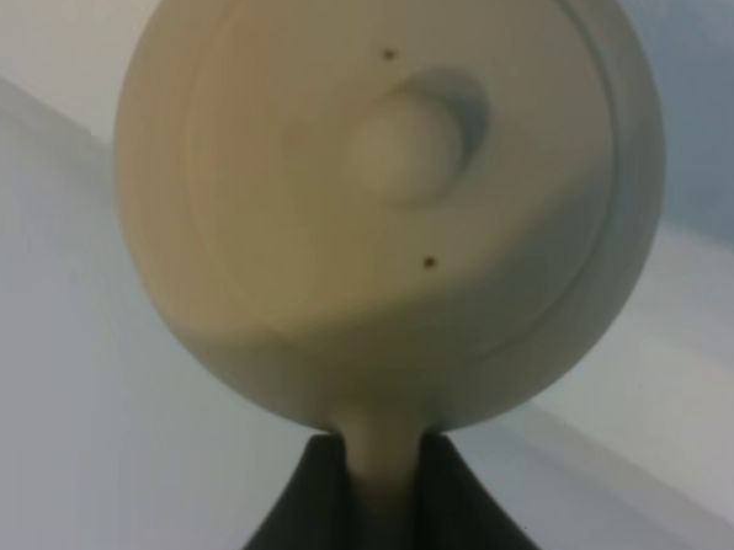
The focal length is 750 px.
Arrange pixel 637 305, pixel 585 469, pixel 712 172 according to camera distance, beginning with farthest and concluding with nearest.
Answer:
pixel 585 469 > pixel 637 305 > pixel 712 172

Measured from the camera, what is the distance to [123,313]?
422 mm

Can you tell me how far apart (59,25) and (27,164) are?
0.327 feet

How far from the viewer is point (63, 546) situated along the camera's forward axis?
39.1 centimetres

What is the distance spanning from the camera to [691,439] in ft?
1.112

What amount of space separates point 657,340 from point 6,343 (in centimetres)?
32.2

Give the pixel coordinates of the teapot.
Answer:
(391, 213)

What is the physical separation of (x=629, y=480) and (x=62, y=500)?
28.6 centimetres

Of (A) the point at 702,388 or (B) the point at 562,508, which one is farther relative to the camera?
(B) the point at 562,508

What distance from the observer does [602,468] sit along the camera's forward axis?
14.55 inches

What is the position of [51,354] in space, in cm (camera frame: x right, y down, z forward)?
(-17.0, 4.3, 40.7)

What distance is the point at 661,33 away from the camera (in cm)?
19.0

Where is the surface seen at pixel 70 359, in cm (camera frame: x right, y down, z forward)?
(-16.0, 4.6, 40.9)

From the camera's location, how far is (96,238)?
1.403ft

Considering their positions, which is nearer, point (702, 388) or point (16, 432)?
point (702, 388)

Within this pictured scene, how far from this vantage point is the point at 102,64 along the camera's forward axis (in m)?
0.365

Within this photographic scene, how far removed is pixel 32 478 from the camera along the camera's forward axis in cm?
39.0

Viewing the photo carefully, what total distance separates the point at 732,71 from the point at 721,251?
2.76 inches
